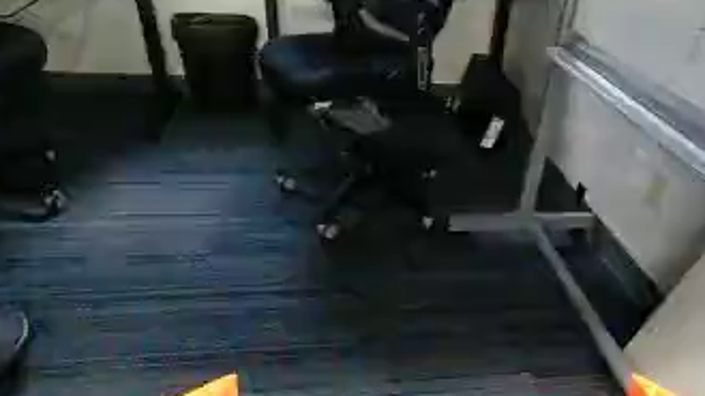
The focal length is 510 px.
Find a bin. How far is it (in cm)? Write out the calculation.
Location: (217, 63)
Edges: (214, 13), (214, 112)
Span in the image = 112 − 13 = 99 px
Physical span ≈ 46.0 cm
Depth = focal length × physical span ÷ span in the image = 510 × 46.0 ÷ 99 = 237.0 cm
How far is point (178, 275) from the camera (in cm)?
158.2
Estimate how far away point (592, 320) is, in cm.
145.0
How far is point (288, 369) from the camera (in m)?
1.334
